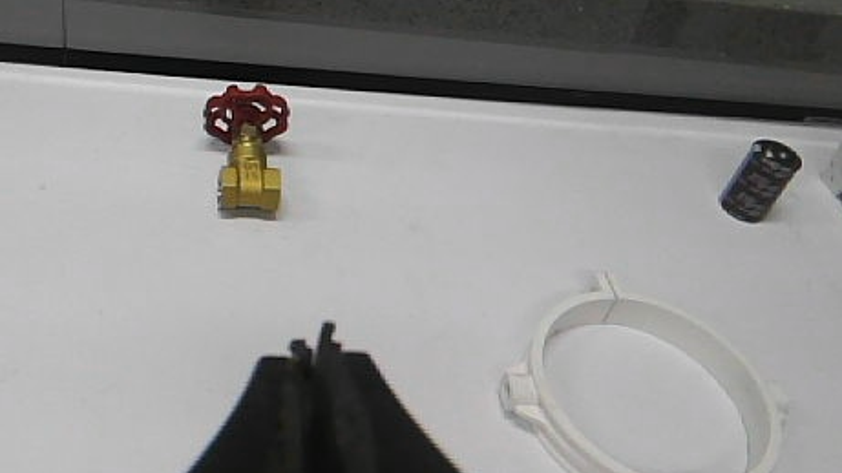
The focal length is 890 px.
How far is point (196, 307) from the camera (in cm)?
45.8
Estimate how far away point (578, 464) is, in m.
0.42
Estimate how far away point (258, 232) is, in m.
0.51
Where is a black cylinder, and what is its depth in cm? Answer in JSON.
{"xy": [771, 161], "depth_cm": 55.5}
